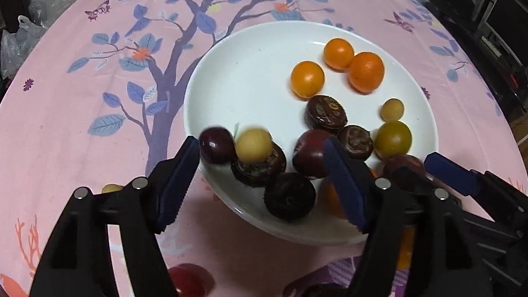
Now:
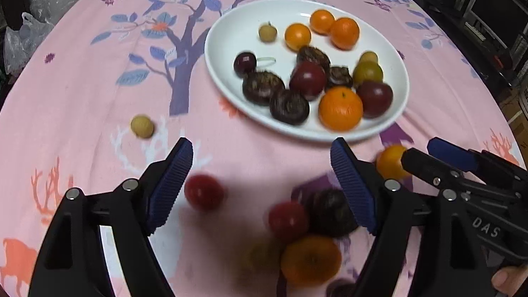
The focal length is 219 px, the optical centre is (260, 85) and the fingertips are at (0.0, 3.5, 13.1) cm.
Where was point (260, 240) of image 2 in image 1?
out of view
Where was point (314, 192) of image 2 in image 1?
[310, 290]
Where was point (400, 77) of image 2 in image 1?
[427, 127]
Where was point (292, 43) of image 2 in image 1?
[299, 89]
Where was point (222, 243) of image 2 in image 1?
out of view
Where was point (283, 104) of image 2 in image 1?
[282, 197]
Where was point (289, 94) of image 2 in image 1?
[291, 181]
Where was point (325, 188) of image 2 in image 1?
[324, 283]
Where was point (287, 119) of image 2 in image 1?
[285, 213]
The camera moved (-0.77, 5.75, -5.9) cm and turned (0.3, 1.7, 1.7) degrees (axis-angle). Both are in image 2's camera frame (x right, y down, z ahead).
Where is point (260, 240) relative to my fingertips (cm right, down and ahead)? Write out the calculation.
In image 1: out of view, so can't triangulate
Estimated depth ≈ 13.7 cm
Right of the camera ≈ -0.1 cm
Down from the camera ≈ 11.9 cm
Offset = (right, down, depth) - fingertips = (-0.1, 11.9, 13.7) - (0.0, 3.5, 13.1) = (-0.1, 8.4, 0.6) cm
Between the fingers? no
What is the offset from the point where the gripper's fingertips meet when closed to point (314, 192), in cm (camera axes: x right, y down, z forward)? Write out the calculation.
In image 1: (310, 290)
Lens distortion: too large to triangulate
Estimated depth ≈ 16.6 cm
Right of the camera ≈ 4.6 cm
Down from the camera ≈ 9.1 cm
Offset = (right, down, depth) - fingertips = (4.6, 9.1, 16.6) - (0.0, 3.5, 13.1) = (4.6, 5.6, 3.5) cm
Between the fingers? no
